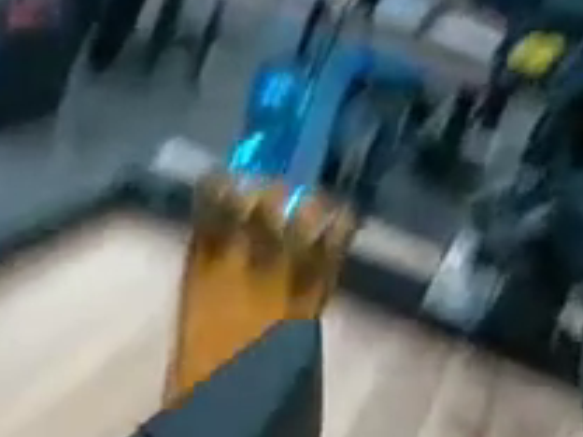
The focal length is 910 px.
Checking: how far is the surface at column 388, row 37 from my camera right now? Tell me briefly.

It's about 7.3 feet away.

How far off is the surface at column 21, row 68 from whoever took this picture? Tell me briefly.

Roughly 9.8 feet.

How far is the surface at column 278, row 124 located from the surface at column 393, row 298? Tell me briefly.

That's roughly 6.4 feet.

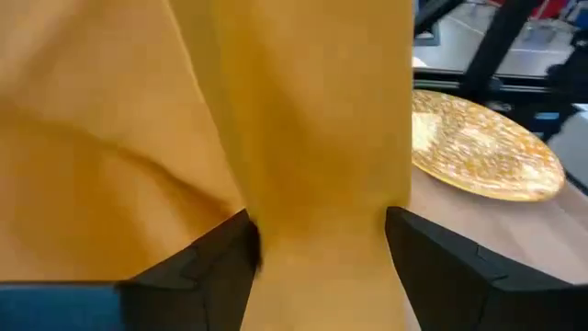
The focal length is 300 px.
Checking: how far is the surface at column 220, row 280 from my camera right now? Tell me briefly.

It's about 0.2 feet away.

How far off is the surface at column 489, row 52 from whoever took this picture? Tell me briefly.

Roughly 1.4 feet.

How far is the surface at column 489, row 52 located from the surface at column 431, row 111? Tell me briefly.

That's roughly 0.4 feet.

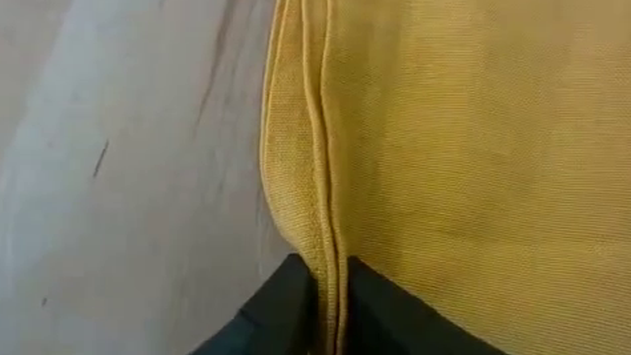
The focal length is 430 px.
Checking: how far is the surface at column 414, row 283 from my camera right now? Tell me briefly.

It's about 0.3 feet away.

How far off is the surface at column 352, row 234 from whoever took this picture? Tell me briefly.

Roughly 0.4 feet.

How far is the surface at column 559, row 245 located from the surface at column 296, row 48? Tell me briefly.

That's roughly 0.3 feet.

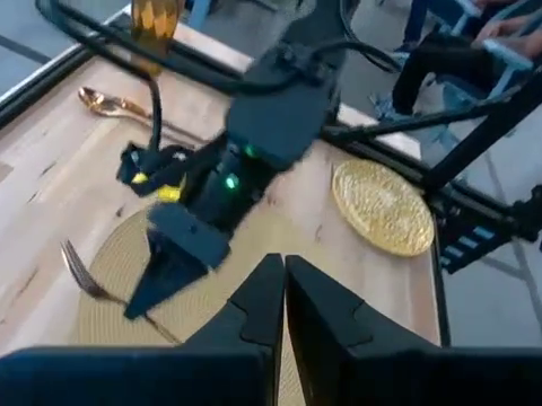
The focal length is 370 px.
Checking: how far is the surface at column 401, row 90 from my camera right now? Tell me briefly.

It's about 7.5 feet away.

How far off is the surface at column 339, row 212 from whoever took this picture? Tell me briefly.

Roughly 2.2 feet.

How far is the surface at column 123, row 167 located from the surface at column 401, row 90? Tell me briefly.

That's roughly 7.5 feet.

